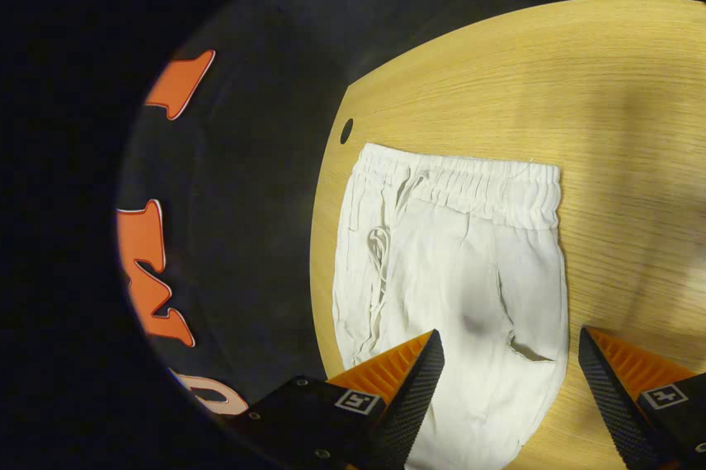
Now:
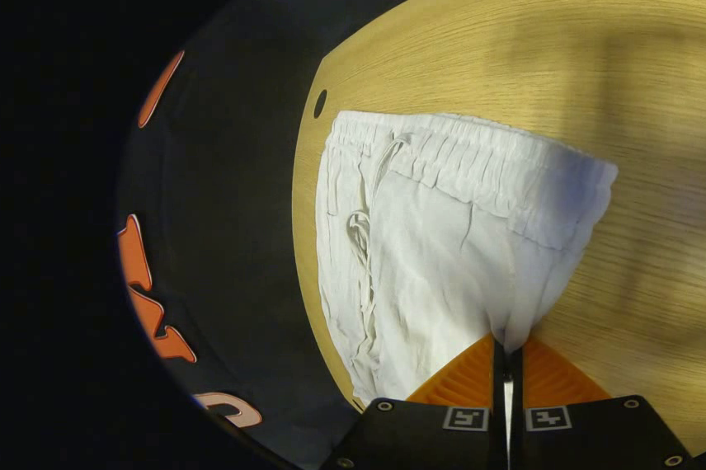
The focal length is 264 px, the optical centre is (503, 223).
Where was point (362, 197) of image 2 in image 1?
[382, 216]
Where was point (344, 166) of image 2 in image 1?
[368, 190]
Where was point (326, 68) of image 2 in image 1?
[352, 97]
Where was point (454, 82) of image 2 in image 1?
[460, 132]
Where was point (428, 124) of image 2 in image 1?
[441, 163]
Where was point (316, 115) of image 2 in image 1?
[342, 141]
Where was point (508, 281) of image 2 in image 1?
[484, 280]
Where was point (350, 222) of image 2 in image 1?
[370, 236]
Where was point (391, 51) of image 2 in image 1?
[412, 95]
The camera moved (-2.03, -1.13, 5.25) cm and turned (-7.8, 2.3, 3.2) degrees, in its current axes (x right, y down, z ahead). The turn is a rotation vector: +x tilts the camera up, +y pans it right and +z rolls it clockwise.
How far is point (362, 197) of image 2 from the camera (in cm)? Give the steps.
In image 1: (382, 216)
Lens distortion: too large to triangulate
Estimated depth: about 20.5 cm
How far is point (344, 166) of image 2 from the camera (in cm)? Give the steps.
In image 1: (368, 190)
Lens distortion: too large to triangulate
Estimated depth: about 22.8 cm
